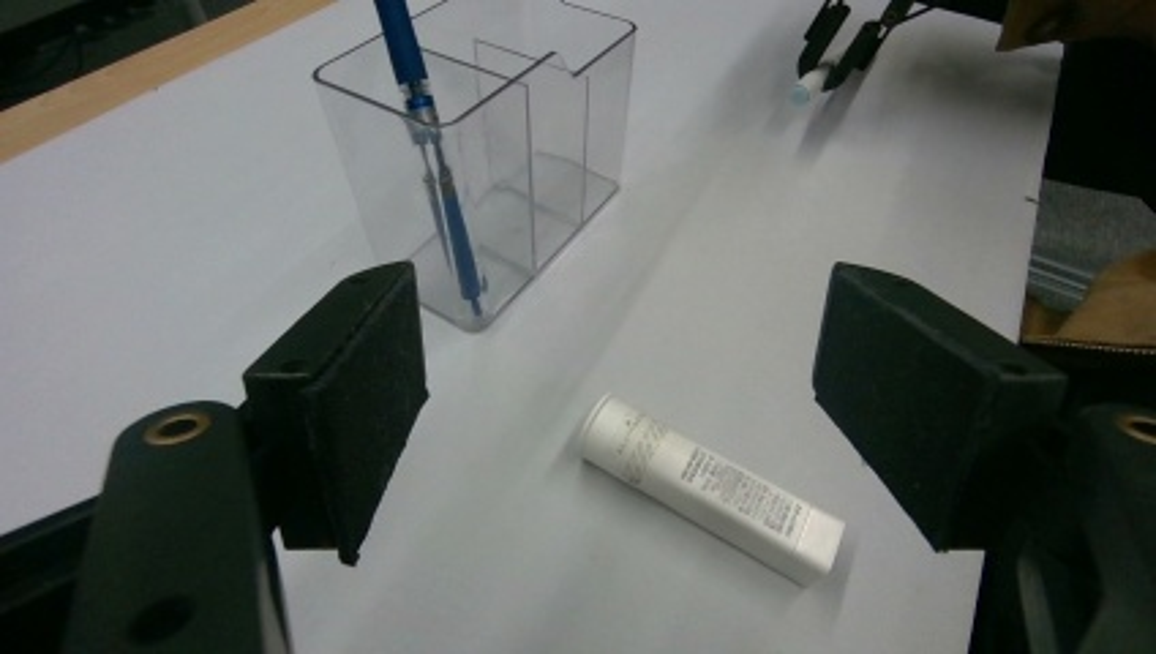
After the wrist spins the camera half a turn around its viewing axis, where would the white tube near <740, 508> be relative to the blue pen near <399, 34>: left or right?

left

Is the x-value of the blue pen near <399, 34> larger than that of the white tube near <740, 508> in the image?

no

